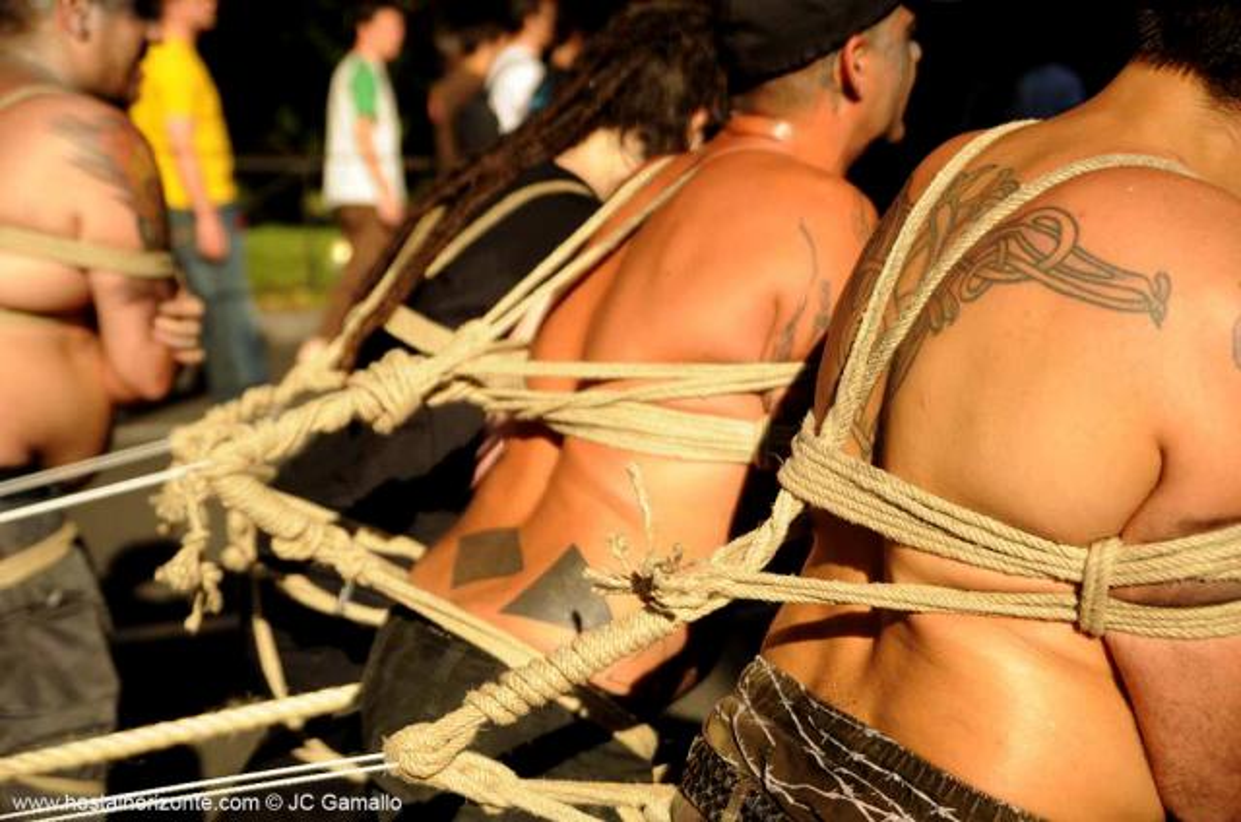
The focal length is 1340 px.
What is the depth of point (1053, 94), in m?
4.461
